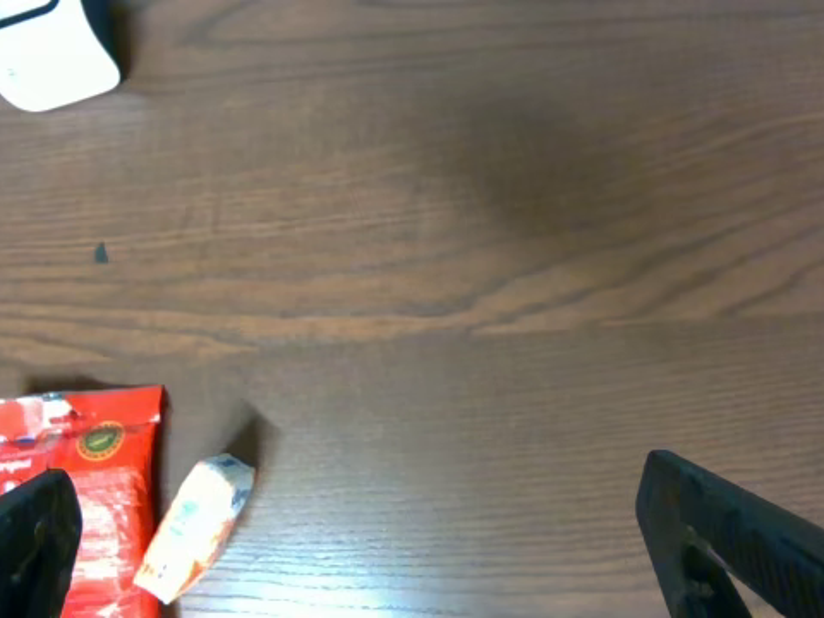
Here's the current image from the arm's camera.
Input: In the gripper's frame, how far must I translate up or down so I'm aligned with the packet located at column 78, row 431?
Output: Down by 5.7 inches.
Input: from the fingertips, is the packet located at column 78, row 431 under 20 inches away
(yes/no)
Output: Yes.
